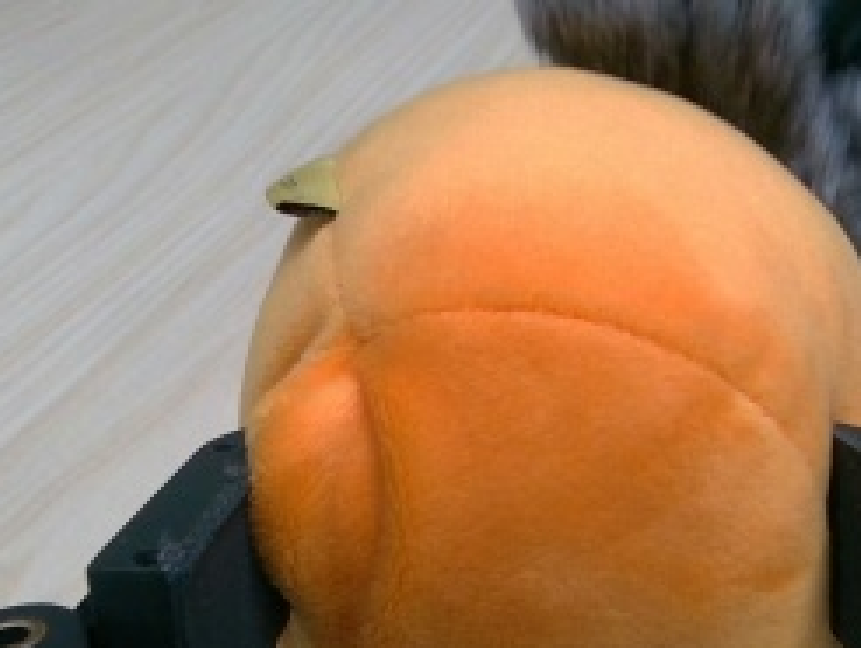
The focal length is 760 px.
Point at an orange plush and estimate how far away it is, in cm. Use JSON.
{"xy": [579, 341], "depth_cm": 7.0}
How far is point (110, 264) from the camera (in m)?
0.26
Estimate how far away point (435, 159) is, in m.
0.08
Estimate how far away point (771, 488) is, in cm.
7.1
